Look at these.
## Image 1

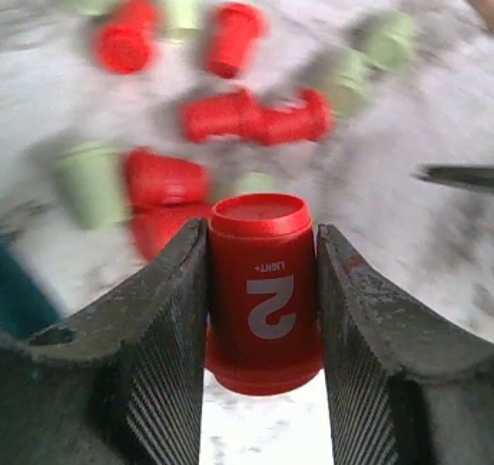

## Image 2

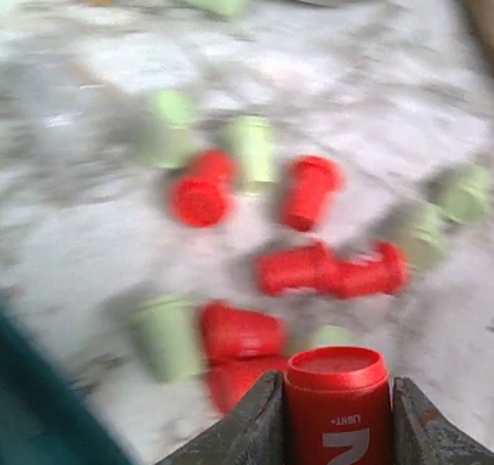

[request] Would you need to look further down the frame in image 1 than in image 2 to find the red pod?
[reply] no
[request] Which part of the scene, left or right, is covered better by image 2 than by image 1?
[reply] left
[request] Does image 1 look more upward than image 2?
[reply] no
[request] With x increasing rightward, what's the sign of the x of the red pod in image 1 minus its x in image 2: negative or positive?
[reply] negative
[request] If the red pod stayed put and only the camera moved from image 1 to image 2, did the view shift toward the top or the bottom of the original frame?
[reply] the top
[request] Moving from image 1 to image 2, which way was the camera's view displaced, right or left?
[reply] left
